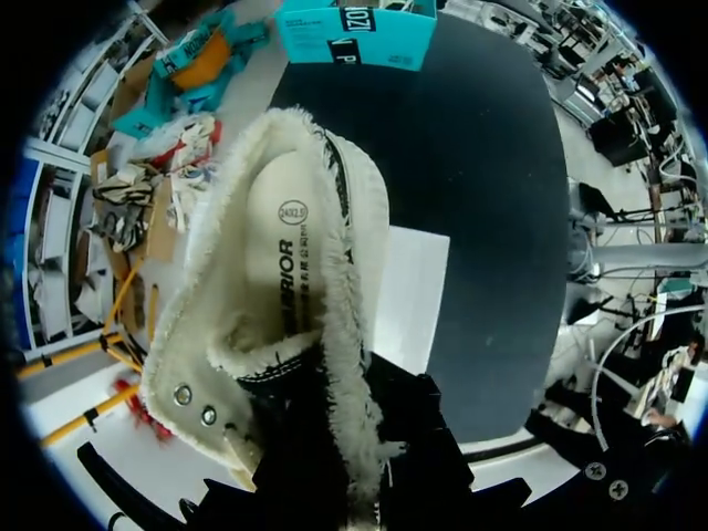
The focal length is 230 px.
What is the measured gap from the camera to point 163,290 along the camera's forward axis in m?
1.129

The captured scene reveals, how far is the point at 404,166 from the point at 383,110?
0.126m

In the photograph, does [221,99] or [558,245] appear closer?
[558,245]

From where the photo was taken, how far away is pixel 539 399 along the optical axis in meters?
0.377

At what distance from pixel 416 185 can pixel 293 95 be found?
12.06 inches

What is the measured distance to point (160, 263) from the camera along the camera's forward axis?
3.660 feet

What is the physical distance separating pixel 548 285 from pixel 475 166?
0.282 meters

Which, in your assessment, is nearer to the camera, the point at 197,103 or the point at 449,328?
the point at 449,328

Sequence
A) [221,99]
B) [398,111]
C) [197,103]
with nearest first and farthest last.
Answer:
[398,111], [197,103], [221,99]

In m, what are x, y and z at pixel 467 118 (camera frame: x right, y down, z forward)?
(0.213, -0.302, 0.355)

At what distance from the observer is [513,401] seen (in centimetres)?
37.5

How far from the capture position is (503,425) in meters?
0.377

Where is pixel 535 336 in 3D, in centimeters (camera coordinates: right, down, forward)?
(36.4, 13.5, 36.9)

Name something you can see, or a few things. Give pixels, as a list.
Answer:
- pale insole (290, 254)
- sneaker (278, 333)

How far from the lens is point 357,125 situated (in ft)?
1.174

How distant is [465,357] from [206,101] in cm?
172.6

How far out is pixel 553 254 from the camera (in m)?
0.362

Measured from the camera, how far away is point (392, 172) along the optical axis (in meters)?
0.360
